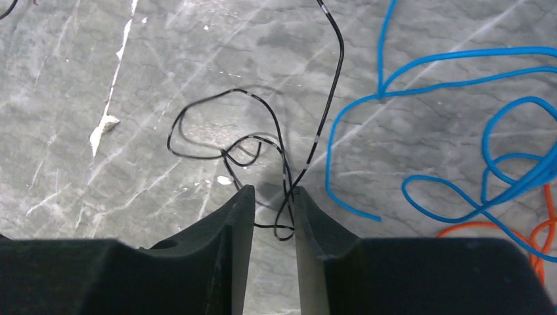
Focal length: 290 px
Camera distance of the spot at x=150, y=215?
Maybe 7.1 in.
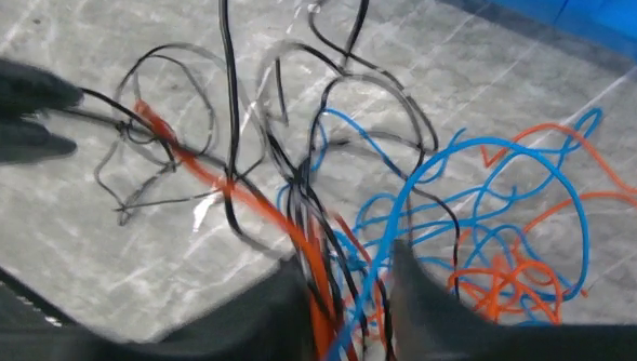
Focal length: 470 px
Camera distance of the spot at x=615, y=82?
Maybe 8.7 in.
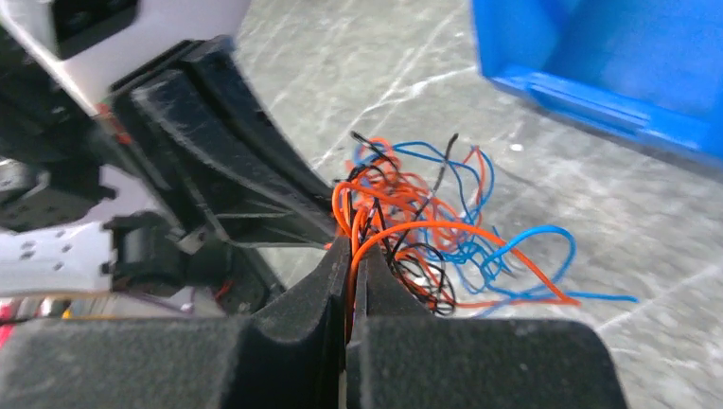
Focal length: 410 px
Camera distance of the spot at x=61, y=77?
Maybe 6.9 in.
